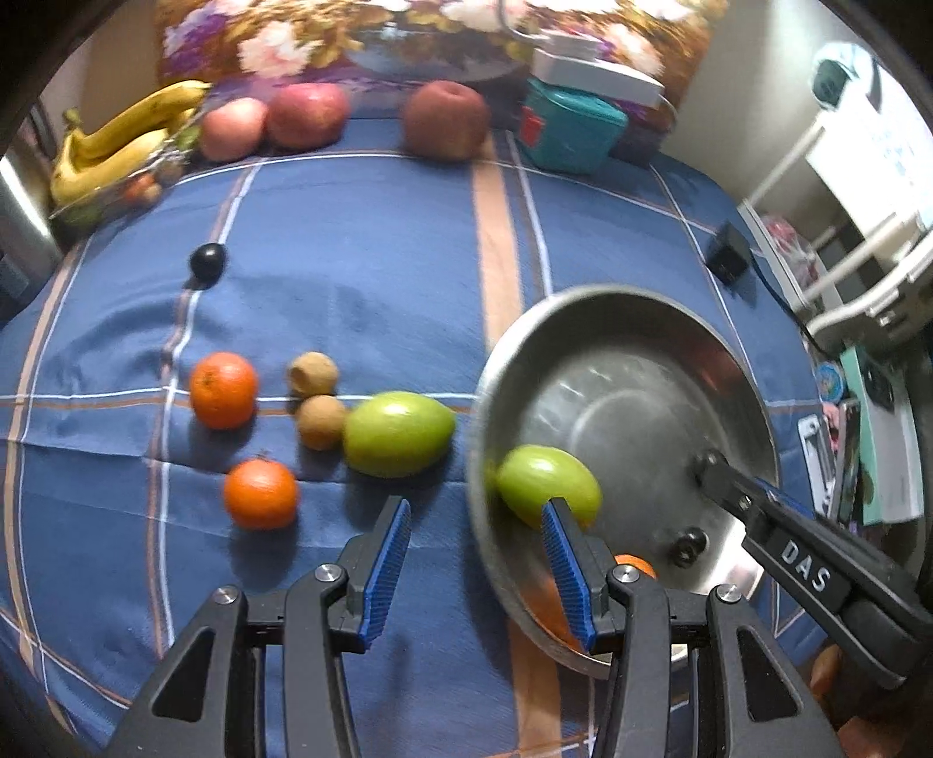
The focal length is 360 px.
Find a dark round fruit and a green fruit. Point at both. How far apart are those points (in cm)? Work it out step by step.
Dark round fruit: pixel (209, 262), depth ≈ 17.3 cm
Green fruit: pixel (396, 432), depth ≈ 15.0 cm
Gap in the image plane ≈ 17.6 cm
Depth gap = 17.3 - 15.0 = 2.3 cm
Straight-line distance = √(gap in the image plane² + depth gap²) = √(17.6² + 2.3²) = 17.7 cm
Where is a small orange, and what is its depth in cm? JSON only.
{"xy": [225, 382], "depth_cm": 14.2}
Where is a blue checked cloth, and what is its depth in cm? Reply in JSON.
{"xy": [354, 248], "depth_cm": 20.7}
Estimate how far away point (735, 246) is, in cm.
25.9
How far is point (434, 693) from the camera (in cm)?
14.1
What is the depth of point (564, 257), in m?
0.238
